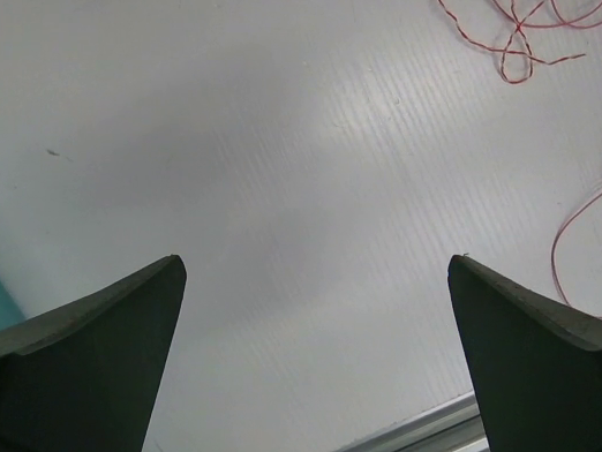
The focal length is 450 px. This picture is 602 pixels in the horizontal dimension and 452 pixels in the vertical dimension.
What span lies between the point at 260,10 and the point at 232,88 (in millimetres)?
47

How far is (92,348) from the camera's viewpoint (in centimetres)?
9.4

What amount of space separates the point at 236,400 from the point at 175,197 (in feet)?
0.488

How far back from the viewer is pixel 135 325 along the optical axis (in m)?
0.114

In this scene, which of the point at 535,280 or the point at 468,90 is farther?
the point at 535,280

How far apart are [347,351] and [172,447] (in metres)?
0.146

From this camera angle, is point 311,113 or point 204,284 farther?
point 204,284

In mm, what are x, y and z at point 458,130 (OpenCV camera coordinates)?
(99, -60, 278)

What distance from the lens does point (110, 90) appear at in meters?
0.272

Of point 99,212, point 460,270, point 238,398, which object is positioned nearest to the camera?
point 460,270

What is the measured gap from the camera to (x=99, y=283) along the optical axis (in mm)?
301

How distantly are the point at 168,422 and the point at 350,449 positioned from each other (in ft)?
0.433

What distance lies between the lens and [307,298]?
304 mm

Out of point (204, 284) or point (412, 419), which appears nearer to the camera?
point (204, 284)

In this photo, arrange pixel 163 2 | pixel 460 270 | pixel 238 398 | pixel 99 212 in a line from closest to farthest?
pixel 460 270
pixel 163 2
pixel 99 212
pixel 238 398

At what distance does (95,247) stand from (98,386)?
219 millimetres

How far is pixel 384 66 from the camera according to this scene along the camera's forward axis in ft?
0.881

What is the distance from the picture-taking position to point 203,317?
1.006 feet

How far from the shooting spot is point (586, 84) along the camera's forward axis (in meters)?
0.271

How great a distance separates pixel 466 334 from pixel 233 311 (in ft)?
0.650

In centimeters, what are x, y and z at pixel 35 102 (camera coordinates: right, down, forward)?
(-15.9, -7.4, 27.4)

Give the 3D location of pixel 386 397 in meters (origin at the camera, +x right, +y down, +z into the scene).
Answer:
(0.062, 0.122, 0.323)

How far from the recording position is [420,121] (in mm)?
276
